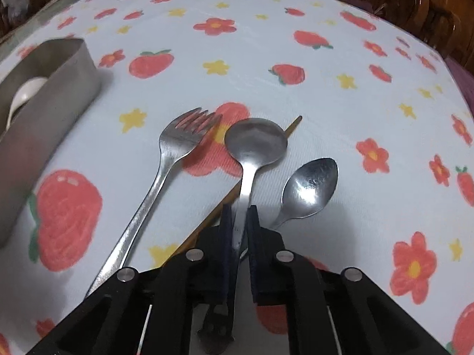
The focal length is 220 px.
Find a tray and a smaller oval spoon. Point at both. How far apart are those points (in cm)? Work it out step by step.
Tray: pixel (71, 74), depth ≈ 13.6 cm
Smaller oval spoon: pixel (308, 184), depth ≈ 12.7 cm
Gap across the image ≈ 20.1 cm
Depth gap = 13.6 − 12.7 = 0.9 cm
Distance = √(gap across the image² + depth gap²) = √(20.1² + 0.9²) = 20.1 cm
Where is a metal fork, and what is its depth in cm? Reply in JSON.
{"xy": [168, 153], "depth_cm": 13.6}
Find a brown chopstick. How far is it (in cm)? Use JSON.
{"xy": [292, 126], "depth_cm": 16.7}
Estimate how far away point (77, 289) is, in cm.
9.5
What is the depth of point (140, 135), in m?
0.157
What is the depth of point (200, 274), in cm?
7.3
